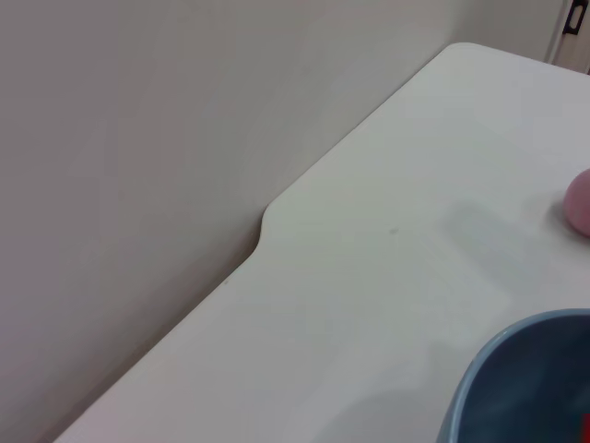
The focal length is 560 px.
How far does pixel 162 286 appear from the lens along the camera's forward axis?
0.386m

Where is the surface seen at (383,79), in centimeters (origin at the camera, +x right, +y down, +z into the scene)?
(9.2, -14.1, 55.3)

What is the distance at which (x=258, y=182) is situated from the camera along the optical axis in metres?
0.435

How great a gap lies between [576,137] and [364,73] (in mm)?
212

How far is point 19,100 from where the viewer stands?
0.242 meters

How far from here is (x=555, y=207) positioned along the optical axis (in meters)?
0.464

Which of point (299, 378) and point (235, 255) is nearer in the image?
point (299, 378)

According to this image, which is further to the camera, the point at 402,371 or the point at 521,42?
the point at 521,42

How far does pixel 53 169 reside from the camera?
0.271m

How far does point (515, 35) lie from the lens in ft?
2.950

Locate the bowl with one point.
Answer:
[516,389]

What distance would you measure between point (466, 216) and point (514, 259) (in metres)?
0.054

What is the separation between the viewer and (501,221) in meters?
0.451

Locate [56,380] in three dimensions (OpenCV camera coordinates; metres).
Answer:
(-0.138, 0.093, 0.338)

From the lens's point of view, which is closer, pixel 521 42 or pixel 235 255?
pixel 235 255

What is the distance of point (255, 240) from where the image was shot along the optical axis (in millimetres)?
468

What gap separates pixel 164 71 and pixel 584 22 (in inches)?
64.15

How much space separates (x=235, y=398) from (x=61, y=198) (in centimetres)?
15.4

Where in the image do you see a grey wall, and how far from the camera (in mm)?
(139, 185), 326 mm
